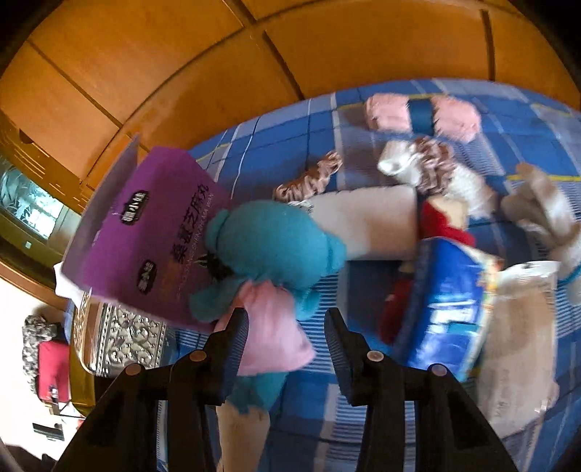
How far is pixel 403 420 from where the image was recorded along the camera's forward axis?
0.146 ft

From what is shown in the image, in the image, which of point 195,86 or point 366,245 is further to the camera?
point 195,86

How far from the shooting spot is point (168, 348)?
0.189 m

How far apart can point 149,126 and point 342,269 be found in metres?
0.508

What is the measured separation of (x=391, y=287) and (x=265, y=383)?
0.345 ft

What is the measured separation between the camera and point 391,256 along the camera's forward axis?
0.135 m

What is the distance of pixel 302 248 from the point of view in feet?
0.430

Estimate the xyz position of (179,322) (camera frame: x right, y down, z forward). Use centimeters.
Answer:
(-6.3, 4.2, 11.9)

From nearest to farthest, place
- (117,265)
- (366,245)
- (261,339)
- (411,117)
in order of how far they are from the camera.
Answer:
(117,265), (261,339), (366,245), (411,117)

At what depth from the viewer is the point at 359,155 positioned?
20.2 cm

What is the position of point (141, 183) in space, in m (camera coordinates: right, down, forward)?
(-0.085, -0.041, 0.107)

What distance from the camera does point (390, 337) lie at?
4.19 inches

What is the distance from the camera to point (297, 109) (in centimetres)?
29.3

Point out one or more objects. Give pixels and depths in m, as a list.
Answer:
- teal plush toy (269,243): 0.129 m

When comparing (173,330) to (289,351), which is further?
(173,330)

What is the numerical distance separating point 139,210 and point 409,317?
153 millimetres

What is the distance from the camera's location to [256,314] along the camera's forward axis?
0.120 m

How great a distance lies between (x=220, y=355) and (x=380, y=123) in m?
0.232
